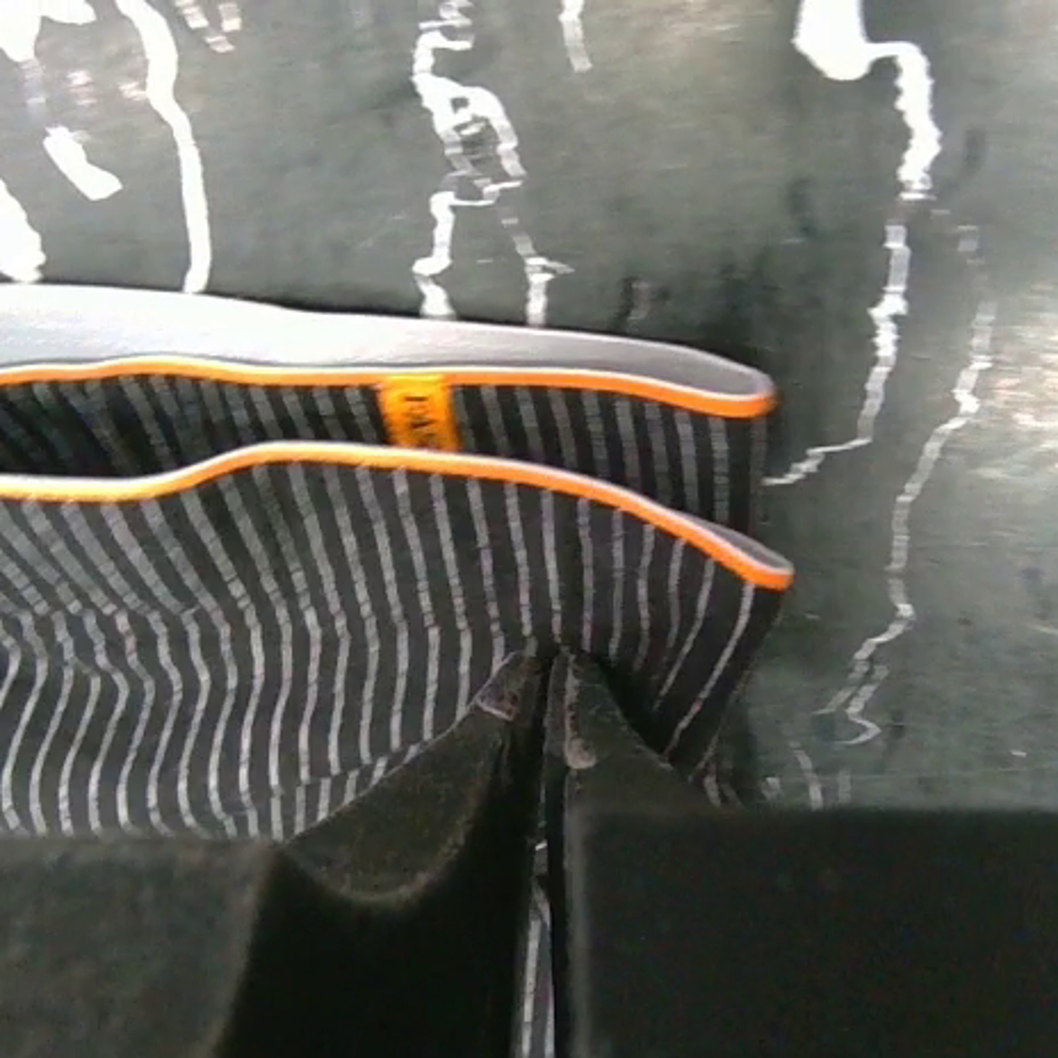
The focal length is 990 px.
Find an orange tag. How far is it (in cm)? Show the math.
Pixel: (413, 397)
Opposite edges: (412, 375), (424, 447)
Apparent size = sqrt((424 - 412)**2 + (447 - 375)**2) = 73 px
Physical size ~ 1.1 cm
Depth = focal length * physical size / apparent size = 990 * 1.1 / 73 = 14.9 cm
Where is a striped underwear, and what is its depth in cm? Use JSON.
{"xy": [226, 548], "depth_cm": 16.1}
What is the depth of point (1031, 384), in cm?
13.1
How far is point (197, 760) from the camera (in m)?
0.18
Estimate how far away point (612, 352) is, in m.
0.14
